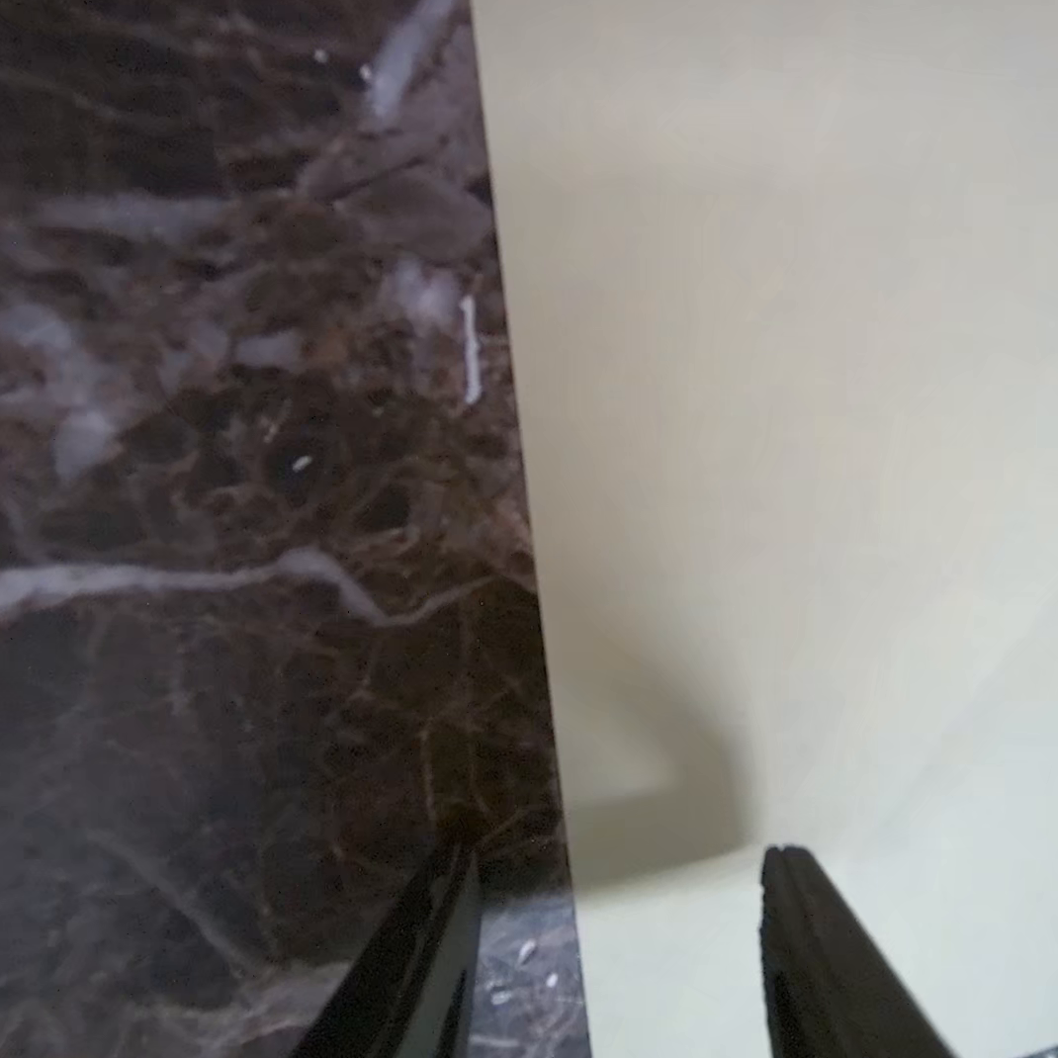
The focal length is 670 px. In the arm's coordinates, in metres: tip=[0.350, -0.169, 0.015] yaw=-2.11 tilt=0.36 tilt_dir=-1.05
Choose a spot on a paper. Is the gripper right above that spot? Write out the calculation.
Paper: pixel (951, 196)
Where the gripper would land: (612, 857)
Gap right in the image ≈ 0.047 m
Gap up in the image ≈ 0.089 m
Image right, in the arm's axes = (cos(yaw), sin(yaw)) = (cos(-2.11), sin(-2.11)) = (-0.513, -0.858)
Image up, in the arm's axes = (-sin(yaw), cos(yaw)) = (0.858, -0.513)
Move = gap right × image right + gap up × image up = 0.047 × (-0.513, -0.858) + 0.089 × (0.858, -0.513) = (0.052, -0.086) m
Goal = tip + move = (0.350, -0.169) + (0.052, -0.086) = (0.402, -0.255) m
Distance to move = √(0.052² + (-0.086)²) = 0.100 m
Lined up (within 0.02 m)? 0.100 ≥ 0.02, so no
